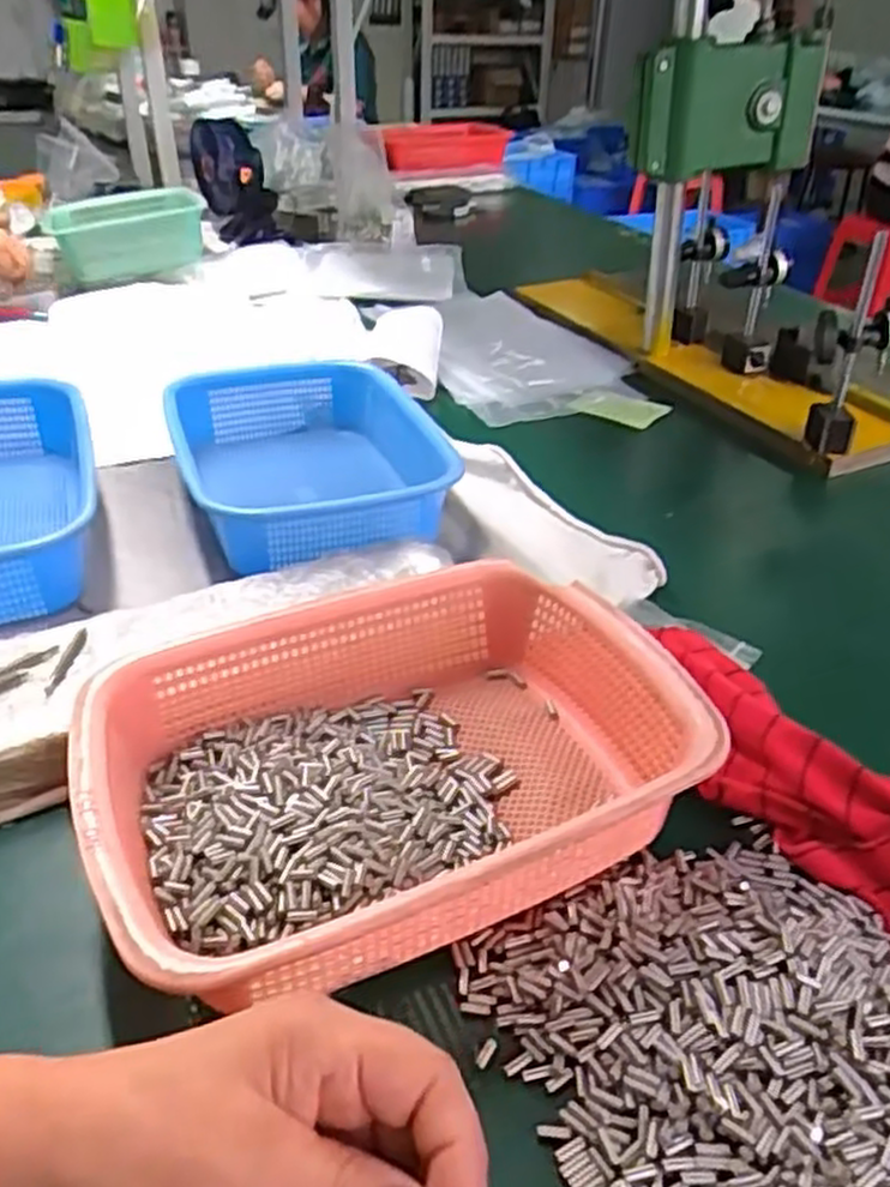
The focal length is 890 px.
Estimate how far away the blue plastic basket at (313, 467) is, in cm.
75.8
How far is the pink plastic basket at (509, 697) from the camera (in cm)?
45.8
